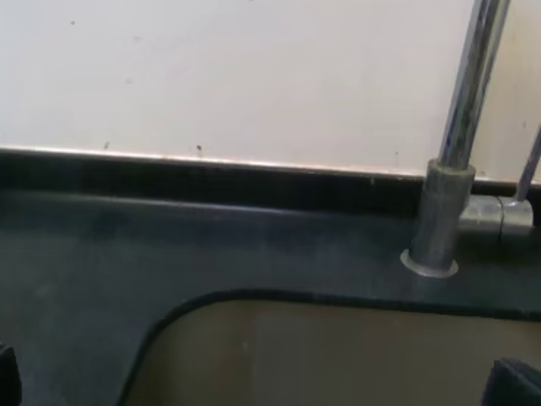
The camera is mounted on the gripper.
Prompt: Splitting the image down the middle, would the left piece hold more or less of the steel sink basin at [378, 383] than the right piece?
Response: Less.

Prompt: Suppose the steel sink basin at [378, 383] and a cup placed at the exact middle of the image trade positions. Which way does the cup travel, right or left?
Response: Right.

